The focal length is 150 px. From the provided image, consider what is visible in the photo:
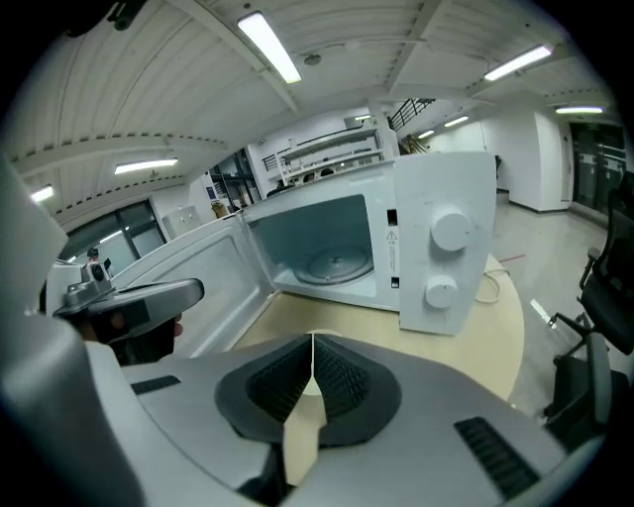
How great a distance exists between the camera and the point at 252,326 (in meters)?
0.34

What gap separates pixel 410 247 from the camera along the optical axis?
6.11 inches

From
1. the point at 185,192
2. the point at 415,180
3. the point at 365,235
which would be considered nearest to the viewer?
the point at 415,180

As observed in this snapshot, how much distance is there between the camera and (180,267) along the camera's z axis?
0.728ft

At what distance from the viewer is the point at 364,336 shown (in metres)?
0.24

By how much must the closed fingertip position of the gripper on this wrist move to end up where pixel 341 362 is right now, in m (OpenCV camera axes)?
(0.023, 0.007, -0.031)

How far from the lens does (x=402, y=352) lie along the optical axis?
19.1 cm

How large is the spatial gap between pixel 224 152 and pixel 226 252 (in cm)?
401.2

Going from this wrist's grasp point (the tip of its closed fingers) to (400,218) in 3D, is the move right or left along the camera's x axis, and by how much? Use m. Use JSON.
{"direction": "right", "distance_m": 0.105}

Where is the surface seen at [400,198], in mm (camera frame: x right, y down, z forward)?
(92, -64, 139)

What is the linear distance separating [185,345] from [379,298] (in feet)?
1.22

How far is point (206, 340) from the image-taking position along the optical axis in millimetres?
248

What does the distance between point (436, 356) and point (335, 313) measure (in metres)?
0.20

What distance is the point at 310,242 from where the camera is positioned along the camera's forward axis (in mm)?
556

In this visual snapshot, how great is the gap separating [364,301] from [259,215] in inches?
10.94

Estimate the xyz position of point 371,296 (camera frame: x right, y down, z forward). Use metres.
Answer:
(0.106, 0.068, 0.258)

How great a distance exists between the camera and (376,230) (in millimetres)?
192

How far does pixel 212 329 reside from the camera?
26.5 cm

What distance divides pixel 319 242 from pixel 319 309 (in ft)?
0.92

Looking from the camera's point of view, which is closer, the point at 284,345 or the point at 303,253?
the point at 284,345

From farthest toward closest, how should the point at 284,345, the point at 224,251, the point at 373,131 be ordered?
the point at 373,131, the point at 224,251, the point at 284,345

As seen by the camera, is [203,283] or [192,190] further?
[192,190]

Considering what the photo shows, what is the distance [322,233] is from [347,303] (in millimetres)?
290

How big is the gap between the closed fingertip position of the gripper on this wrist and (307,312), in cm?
24.0

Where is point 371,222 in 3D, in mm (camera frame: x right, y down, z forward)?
(78, -49, 190)

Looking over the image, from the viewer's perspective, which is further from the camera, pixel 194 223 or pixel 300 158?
pixel 194 223

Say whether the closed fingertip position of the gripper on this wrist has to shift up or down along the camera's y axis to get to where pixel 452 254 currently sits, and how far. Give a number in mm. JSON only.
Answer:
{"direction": "up", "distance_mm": 57}
